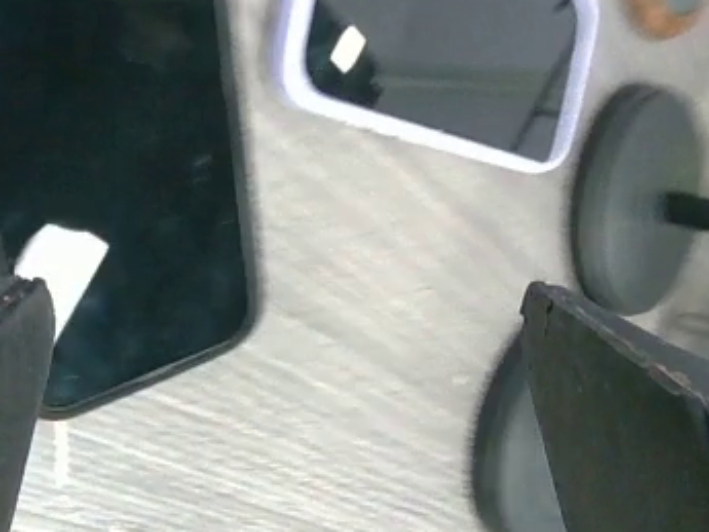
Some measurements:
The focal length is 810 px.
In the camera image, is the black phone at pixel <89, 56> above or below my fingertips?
above

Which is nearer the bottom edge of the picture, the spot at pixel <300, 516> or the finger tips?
the spot at pixel <300, 516>

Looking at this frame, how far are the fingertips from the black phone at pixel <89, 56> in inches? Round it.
3

